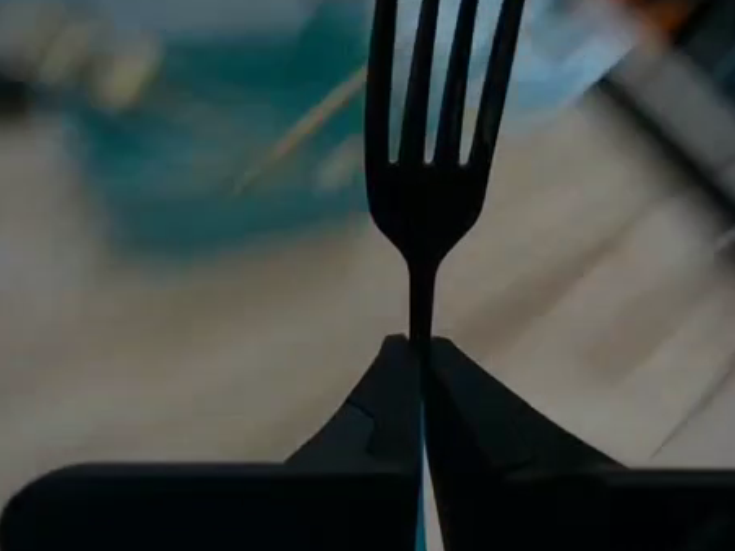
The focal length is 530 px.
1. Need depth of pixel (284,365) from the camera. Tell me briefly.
Around 28.7 centimeters.
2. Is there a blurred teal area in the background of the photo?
Yes, a blurred teal area is visible in the upper left part of the background.
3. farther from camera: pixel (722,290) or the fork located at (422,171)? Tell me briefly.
The farther one is pixel (722,290).
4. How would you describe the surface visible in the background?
The background shows a blurred, light beige or brownish surface that resembles wood.
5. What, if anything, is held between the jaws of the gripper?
The gripper is holding a dark fork with its tines pointing toward the top of the image.
